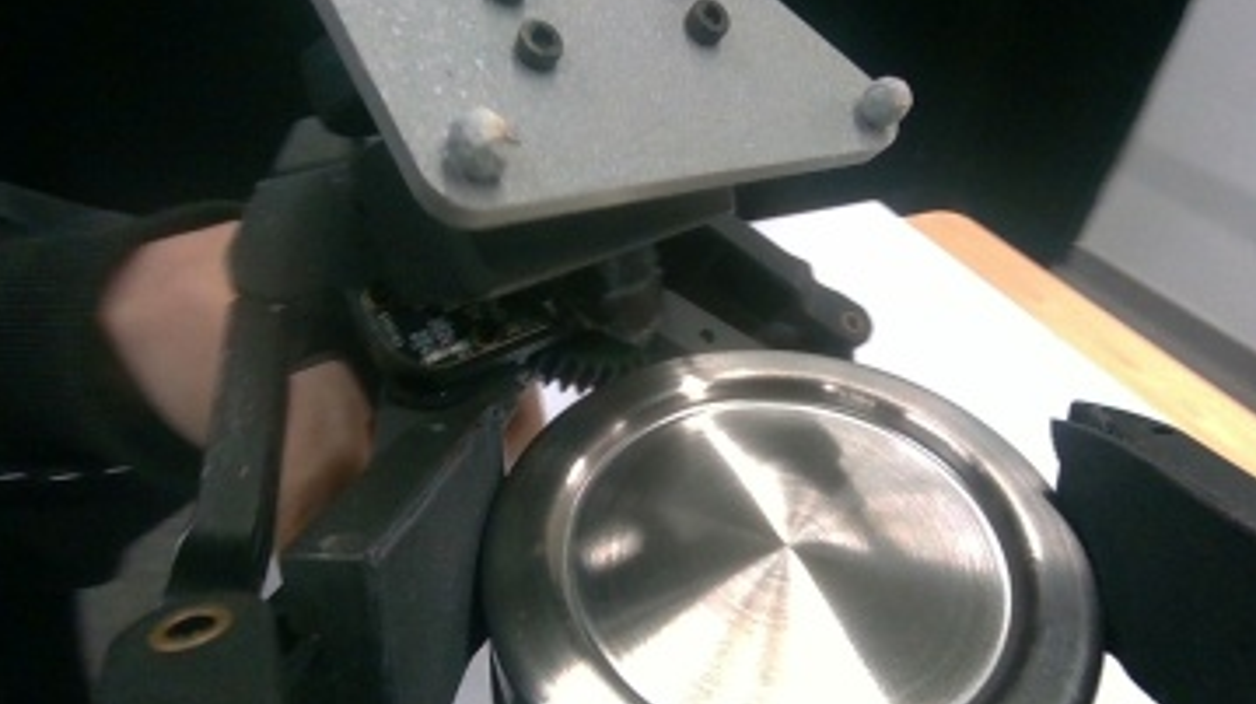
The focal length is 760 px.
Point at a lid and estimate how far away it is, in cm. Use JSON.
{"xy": [788, 576], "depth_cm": 7.8}
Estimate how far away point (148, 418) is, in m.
0.17
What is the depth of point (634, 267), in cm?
12.5
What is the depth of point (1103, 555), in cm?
8.6
